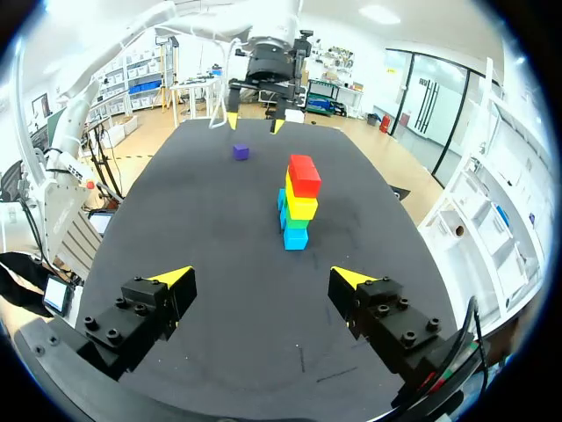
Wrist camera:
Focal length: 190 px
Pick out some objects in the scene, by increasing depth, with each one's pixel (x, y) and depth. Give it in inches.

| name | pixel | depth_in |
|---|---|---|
| yellow block | [170, 278] | 3.1 |
| yellow block | [353, 279] | 3.2 |
| red block | [306, 179] | 8.8 |
| yellow block | [300, 208] | 9.5 |
| red block | [295, 160] | 10.1 |
| green block | [291, 223] | 10.4 |
| blue block | [294, 239] | 10.6 |
| blue block | [281, 198] | 13.0 |
| purple cube | [241, 151] | 17.5 |
| white table | [210, 85] | 71.1 |
| red fire extinguisher | [384, 127] | 142.7 |

